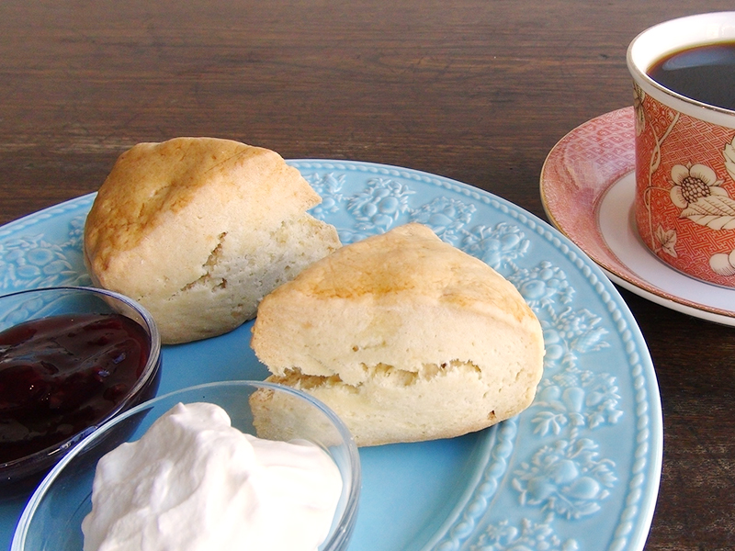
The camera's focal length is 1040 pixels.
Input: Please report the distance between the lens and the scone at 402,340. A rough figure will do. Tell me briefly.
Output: About 12 inches from the camera.
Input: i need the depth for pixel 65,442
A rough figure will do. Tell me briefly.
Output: Maybe 12 inches.
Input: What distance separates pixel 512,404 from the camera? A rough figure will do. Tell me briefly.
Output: Looks like 12 inches.
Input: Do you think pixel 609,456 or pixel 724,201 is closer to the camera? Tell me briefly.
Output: Pixel 609,456 is nearer the lens.
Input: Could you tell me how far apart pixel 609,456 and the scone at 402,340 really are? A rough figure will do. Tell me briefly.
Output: I get 3 inches.
